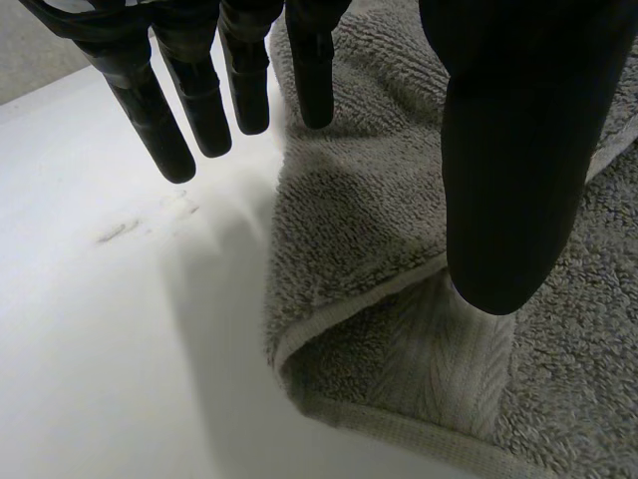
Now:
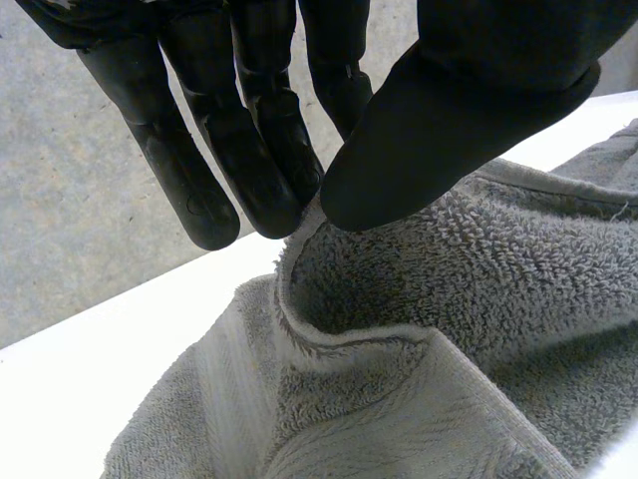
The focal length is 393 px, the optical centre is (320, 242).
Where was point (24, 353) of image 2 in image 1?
[34, 101]
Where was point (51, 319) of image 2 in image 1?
[47, 77]
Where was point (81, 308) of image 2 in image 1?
[73, 69]
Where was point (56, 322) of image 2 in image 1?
[53, 81]
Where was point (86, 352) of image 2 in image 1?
[91, 94]
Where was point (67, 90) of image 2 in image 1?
out of view
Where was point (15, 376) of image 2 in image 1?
[35, 112]
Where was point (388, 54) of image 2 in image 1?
out of view
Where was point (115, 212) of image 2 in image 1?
out of view
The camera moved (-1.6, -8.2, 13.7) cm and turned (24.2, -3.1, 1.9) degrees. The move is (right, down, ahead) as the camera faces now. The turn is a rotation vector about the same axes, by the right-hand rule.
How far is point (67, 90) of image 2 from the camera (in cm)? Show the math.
Same point in image 1: out of view, so can't triangulate
Depth by eye ≈ 54.0 cm
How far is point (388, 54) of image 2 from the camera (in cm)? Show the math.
Same point in image 1: out of view, so can't triangulate
Depth by eye ≈ 73.4 cm
